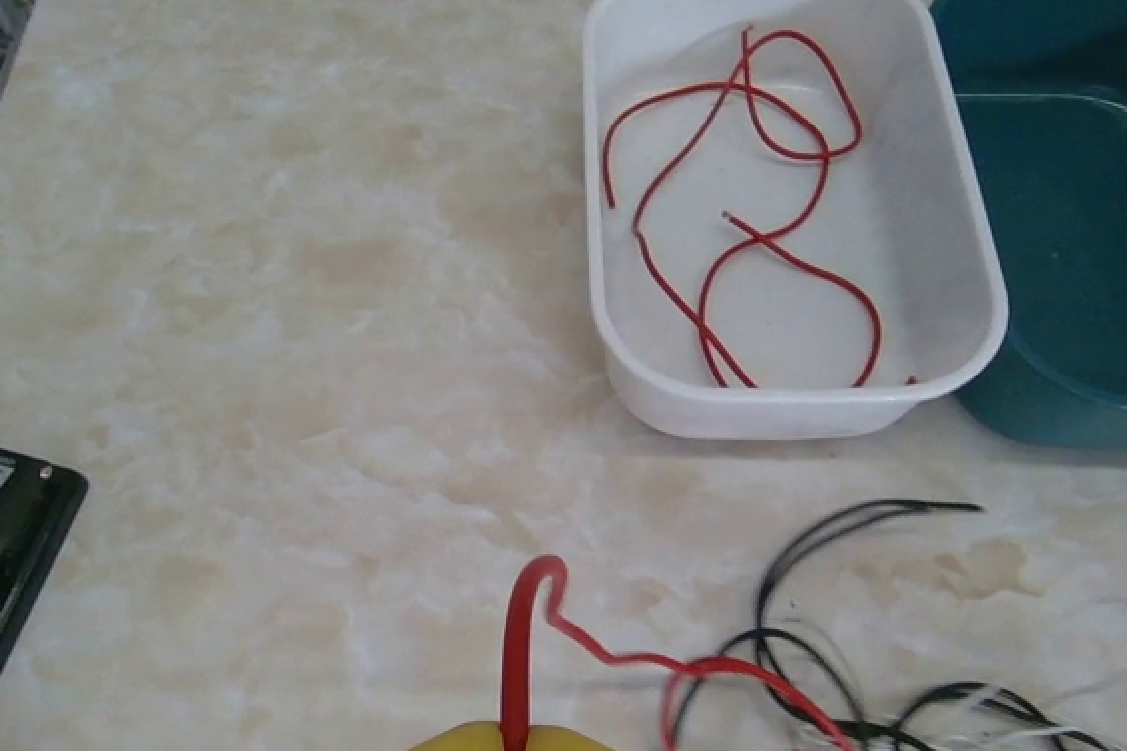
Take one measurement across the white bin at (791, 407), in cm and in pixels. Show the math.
Actual size ≈ 16.4 cm
Edges: (586, 219), (986, 219)
Apparent size = 986 - 586 = 400 px
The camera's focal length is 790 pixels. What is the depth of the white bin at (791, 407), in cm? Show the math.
Distance = focal length · actual size / apparent size = 790 · 16.4 / 400 = 32.4 cm
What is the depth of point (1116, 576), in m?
0.33
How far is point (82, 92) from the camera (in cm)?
45.2
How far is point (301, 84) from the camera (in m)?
0.45
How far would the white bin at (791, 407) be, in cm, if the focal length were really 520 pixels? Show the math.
Distance = focal length · actual size / apparent size = 520 · 16.4 / 400 = 21.3 cm
